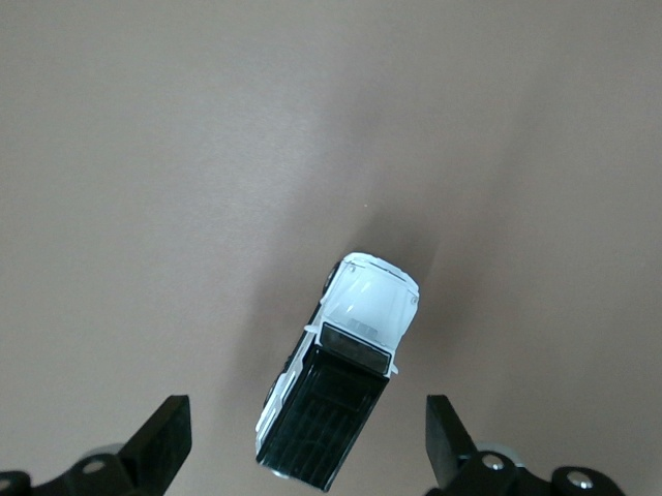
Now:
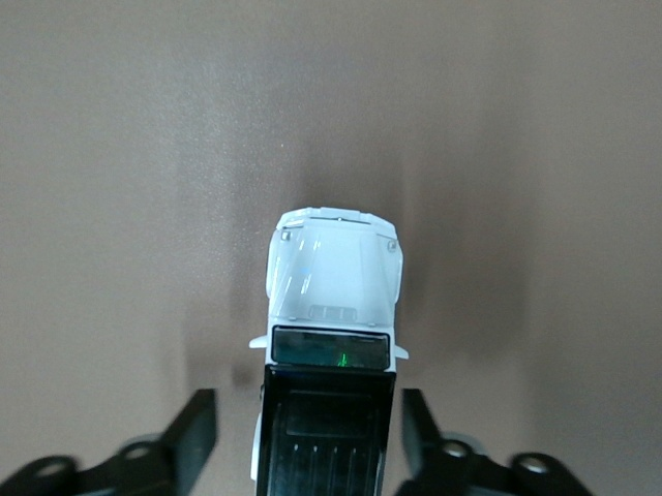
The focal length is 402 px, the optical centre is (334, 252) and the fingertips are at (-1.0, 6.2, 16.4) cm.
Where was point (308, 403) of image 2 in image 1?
[331, 376]
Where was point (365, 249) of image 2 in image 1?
[397, 297]
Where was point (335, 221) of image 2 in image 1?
[385, 271]
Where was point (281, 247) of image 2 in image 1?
[346, 275]
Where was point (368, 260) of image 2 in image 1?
[396, 305]
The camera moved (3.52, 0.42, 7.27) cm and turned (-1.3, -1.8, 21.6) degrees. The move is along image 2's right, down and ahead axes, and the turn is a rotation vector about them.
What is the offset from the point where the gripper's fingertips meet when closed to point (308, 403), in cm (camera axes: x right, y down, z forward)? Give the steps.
Match in image 1: (331, 376)
Lens distortion: small
Without the rotation = (331, 376) rotated by (1.3, 1.8, -21.6) degrees = (387, 357)
Shift in x = 387 - 308 = 79 px
Pixels from centre = 387 - 334 = 53 px
Depth = (focal length * move right - pixels from centre * move ahead) / shift = (402 * 3.52 - 53 * 7.27) / 79 = (1415.04 - 385.31) / 79 = 1029.73 / 79 = 13.0 cm
Right of the camera = (x - centre x) * depth / focal length = (308 - 334) * 13.0 / 402 = -0.8 cm
Down from the camera = (y - centre y) * depth / focal length = (403 - 252) * 13.0 / 402 = 4.9 cm
Offset = (right, down, depth) - fingertips = (-0.8, 4.9, 13.0) - (-1.0, 6.2, 16.4) = (0.2, -1.3, -3.4) cm
Between the fingers? maybe
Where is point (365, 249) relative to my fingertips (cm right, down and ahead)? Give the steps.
Match in image 1: (397, 297)
Lens distortion: small
Without the rotation = (397, 297) rotated by (1.3, 1.8, -21.6) degrees = (420, 259)
Shift in x = 420 - 365 = 55 px
Pixels from centre = 420 - 334 = 86 px
Depth = (focal length * move right - pixels from centre * move ahead) / shift = (402 * 3.52 - 86 * 7.27) / 55 = (1415.04 - 625.22) / 55 = 789.82 / 55 = 14.4 cm
Right of the camera = (x - centre x) * depth / focal length = (365 - 334) * 14.4 / 402 = 1.1 cm
Down from the camera = (y - centre y) * depth / focal length = (249 - 252) * 14.4 / 402 = -0.1 cm
Offset = (right, down, depth) - fingertips = (1.1, -0.1, 14.4) - (-1.0, 6.2, 16.4) = (2.1, -6.3, -2.0) cm
Between the fingers? no
